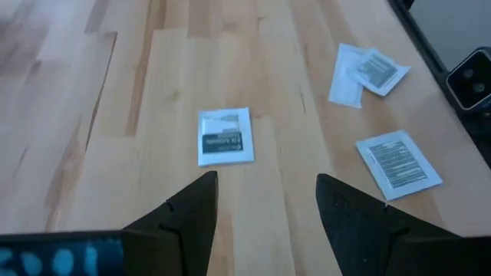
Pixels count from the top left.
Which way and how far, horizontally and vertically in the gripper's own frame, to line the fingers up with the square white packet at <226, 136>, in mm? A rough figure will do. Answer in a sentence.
In gripper coordinates, pointing the fingers straight at the square white packet at <226, 136> calls for a shift of 30 millimetres left and 21 millimetres down.
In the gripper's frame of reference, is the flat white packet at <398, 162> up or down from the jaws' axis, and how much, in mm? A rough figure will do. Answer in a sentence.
The up/down move of the end effector in its own frame that lines it up with the flat white packet at <398, 162> is 38 millimetres down.
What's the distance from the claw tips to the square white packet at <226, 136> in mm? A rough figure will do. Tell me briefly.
128 millimetres in a straight line.
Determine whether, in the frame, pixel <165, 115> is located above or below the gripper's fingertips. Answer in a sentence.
Pixel <165, 115> appears above the gripper's fingertips in the frame.
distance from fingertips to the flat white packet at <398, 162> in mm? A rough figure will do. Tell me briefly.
Around 165 millimetres to the flat white packet at <398, 162>.
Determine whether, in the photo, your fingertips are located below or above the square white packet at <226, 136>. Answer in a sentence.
In the photo, the fingertips are below the square white packet at <226, 136>.
